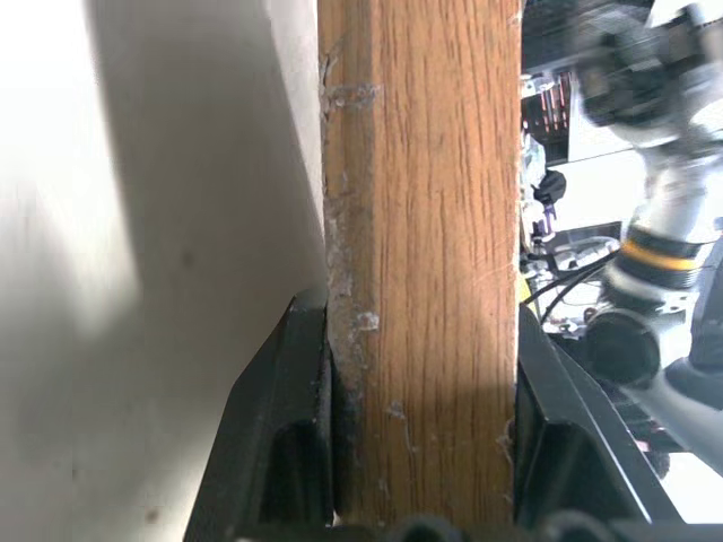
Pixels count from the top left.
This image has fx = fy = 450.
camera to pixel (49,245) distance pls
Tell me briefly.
Pixel (49,245) appears at a camera distance of 7.7 cm.

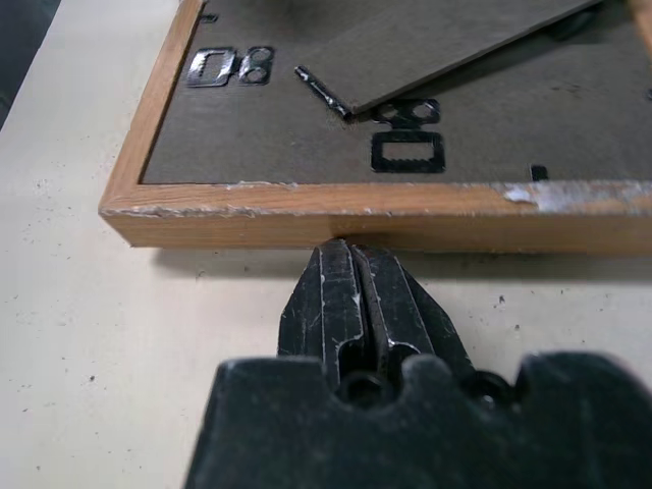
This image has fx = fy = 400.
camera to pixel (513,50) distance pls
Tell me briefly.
Pixel (513,50) appears at a camera distance of 13.0 cm.

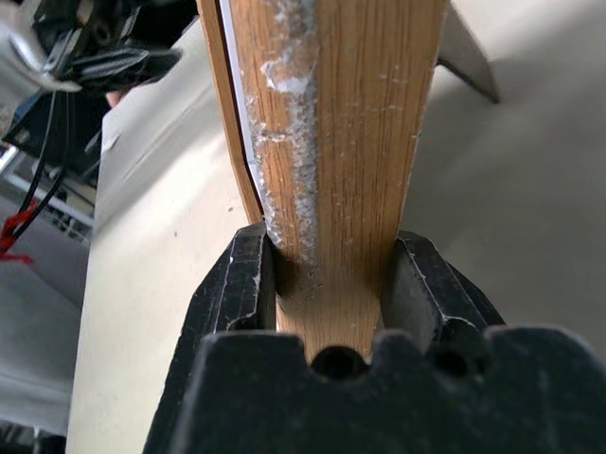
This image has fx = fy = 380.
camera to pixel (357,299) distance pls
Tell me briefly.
Pixel (357,299) appears at a camera distance of 9.6 cm.

